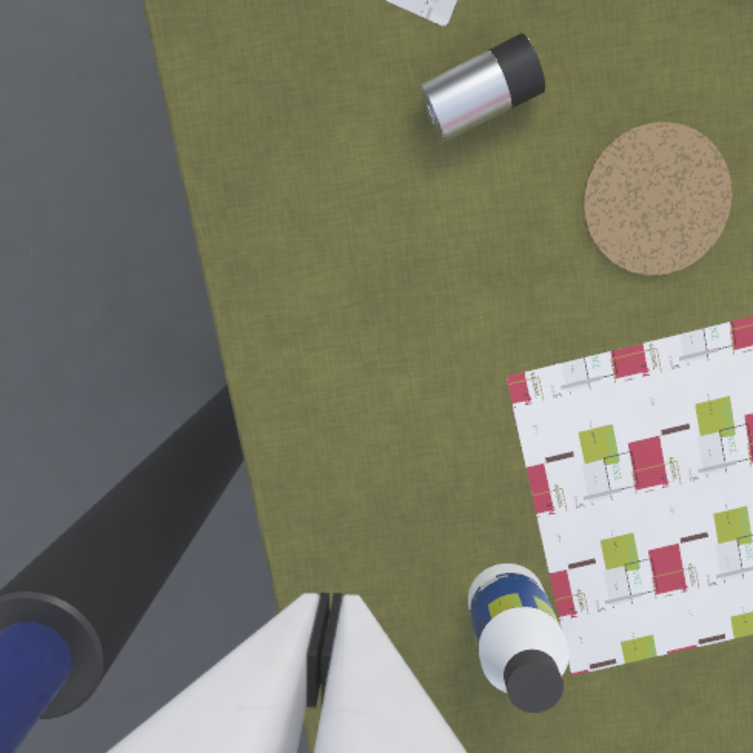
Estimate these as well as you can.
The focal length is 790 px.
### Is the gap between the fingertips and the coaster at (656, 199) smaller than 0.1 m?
No

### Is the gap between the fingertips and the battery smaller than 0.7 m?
Yes

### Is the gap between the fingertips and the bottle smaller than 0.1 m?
No

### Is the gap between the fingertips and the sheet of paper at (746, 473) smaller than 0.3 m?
No

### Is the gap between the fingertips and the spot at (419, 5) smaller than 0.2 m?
No

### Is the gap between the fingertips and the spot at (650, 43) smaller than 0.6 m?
Yes

